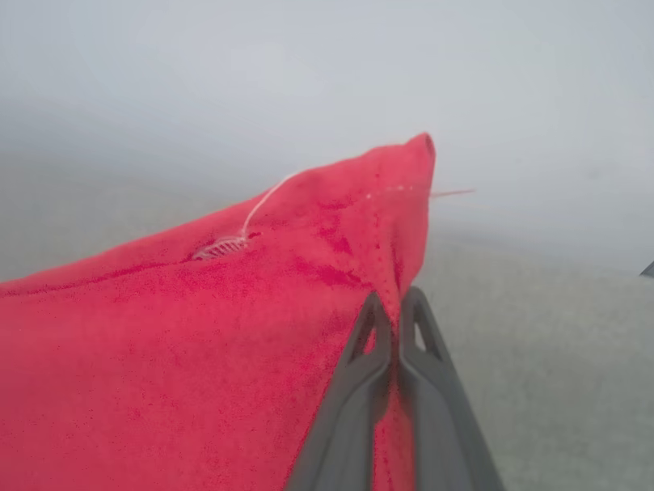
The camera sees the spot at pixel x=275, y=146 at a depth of 43.7 centimeters.
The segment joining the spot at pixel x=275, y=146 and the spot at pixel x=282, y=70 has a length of 9.2 centimeters.
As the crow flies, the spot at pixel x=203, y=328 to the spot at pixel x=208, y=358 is 1.5 centimeters.
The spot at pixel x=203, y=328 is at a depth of 20.0 centimeters.
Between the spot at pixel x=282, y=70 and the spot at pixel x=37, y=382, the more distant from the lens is the spot at pixel x=282, y=70.
